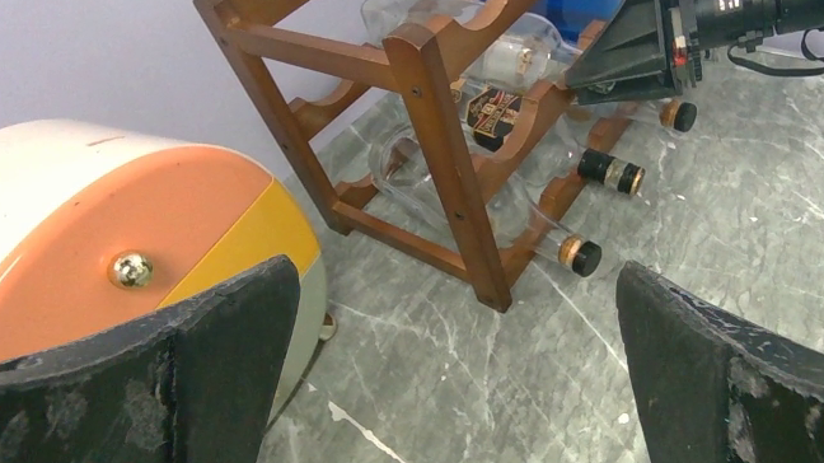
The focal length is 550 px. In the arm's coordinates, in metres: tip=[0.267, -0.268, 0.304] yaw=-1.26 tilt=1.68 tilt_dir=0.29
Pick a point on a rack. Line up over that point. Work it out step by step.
Rack: pixel (432, 50)
Where the gripper would land: below the picture
Error right in the picture: about -0.028 m
Error up in the picture: about 0.183 m
Picture right, in the arm's axes = (cos(yaw), sin(yaw)) = (cos(-1.26), sin(-1.26)) = (0.306, -0.952)
Picture up, in the arm's axes = (-sin(yaw), cos(yaw)) = (0.952, 0.306)
Move = error right * picture right + error up * picture up = -0.028 * (0.306, -0.952) + 0.183 * (0.952, 0.306) = (0.166, 0.083) m
Target = tip + move = (0.267, -0.268) + (0.166, 0.083) = (0.433, -0.185) m
Length of the move = sqrt(0.166^2 + 0.083^2) = 0.186 m
Lined up before moving (within 0.02 m)? 0.186 >= 0.02, so no
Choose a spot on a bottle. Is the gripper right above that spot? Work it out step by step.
Bottle: pixel (402, 179)
Where the gripper would land: below the picture
Error right in the picture: about -0.133 m
Error up in the picture: about 0.338 m
Picture right, in the arm's axes = (cos(yaw), sin(yaw)) = (cos(-1.26), sin(-1.26)) = (0.306, -0.952)
Picture up, in the arm's axes = (-sin(yaw), cos(yaw)) = (0.952, 0.306)
Move = error right * picture right + error up * picture up = -0.133 * (0.306, -0.952) + 0.338 * (0.952, 0.306) = (0.281, 0.230) m
Target = tip + move = (0.267, -0.268) + (0.281, 0.230) = (0.548, -0.038) m
Length of the move = sqrt(0.281^2 + 0.230^2) = 0.363 m
Lined up (within 0.02 m)? 0.363 >= 0.02, so no
